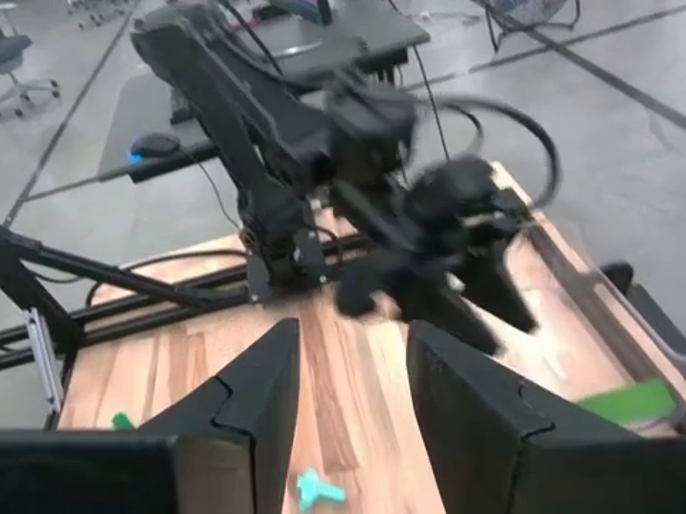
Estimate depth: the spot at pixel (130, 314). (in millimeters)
740 mm

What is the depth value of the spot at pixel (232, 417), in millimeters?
61 mm

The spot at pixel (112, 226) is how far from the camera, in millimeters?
2495 mm

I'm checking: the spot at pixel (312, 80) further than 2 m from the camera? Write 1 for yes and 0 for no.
0

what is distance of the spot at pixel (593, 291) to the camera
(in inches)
23.5 in

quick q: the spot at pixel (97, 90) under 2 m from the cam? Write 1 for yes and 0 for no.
0

